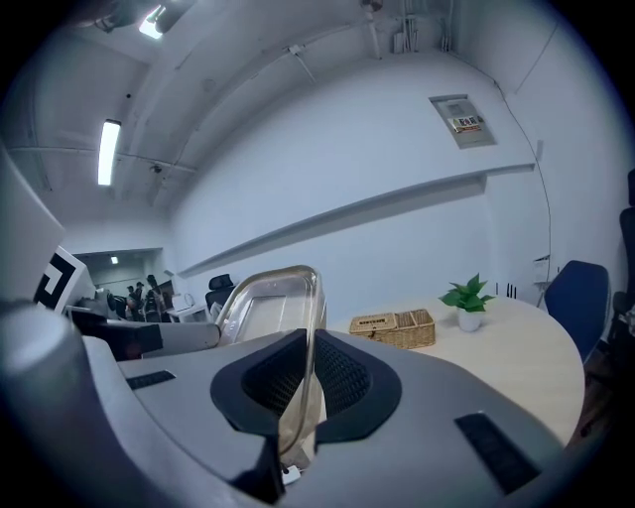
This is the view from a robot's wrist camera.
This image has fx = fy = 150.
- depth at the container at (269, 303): 5.9 in
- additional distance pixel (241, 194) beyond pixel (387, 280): 14.6 in
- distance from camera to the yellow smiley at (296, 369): Yellow smiley not visible
